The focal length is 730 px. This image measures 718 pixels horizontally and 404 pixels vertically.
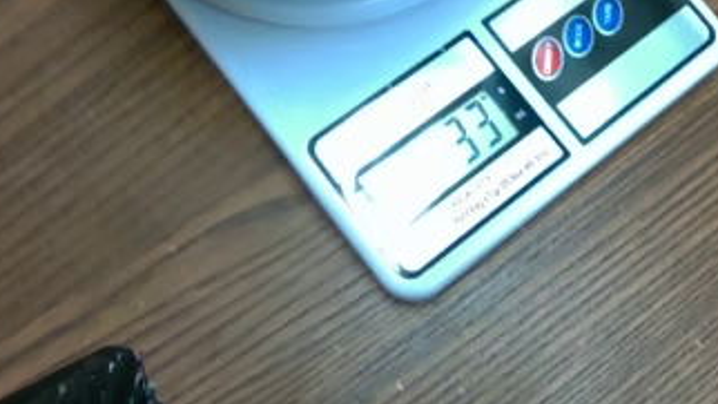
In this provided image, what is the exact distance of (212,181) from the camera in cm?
26.2

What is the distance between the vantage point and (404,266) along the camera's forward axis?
0.229m

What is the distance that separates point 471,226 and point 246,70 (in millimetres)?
90

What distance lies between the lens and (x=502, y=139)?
23.4 centimetres

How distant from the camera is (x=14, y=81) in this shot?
281 mm

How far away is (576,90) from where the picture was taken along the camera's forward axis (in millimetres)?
236

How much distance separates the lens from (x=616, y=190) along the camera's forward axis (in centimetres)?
24.3

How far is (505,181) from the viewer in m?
0.232

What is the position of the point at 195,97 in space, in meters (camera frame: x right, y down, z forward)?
(-0.057, -0.038, 0.271)

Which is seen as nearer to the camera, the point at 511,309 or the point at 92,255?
the point at 511,309

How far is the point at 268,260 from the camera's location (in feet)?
0.826

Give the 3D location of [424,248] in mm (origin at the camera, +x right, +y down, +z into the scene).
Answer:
(21, 14, 229)

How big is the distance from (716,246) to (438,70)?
0.371ft

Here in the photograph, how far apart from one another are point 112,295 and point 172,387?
0.119ft

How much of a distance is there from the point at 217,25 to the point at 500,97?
98 mm

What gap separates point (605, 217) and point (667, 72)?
0.056 m

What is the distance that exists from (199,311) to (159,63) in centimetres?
9.1

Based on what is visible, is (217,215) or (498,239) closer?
(498,239)

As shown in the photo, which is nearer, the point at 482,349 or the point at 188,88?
the point at 482,349

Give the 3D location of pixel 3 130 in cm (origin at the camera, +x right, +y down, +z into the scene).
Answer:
(-12.0, -2.6, 27.6)

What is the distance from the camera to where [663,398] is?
223 millimetres
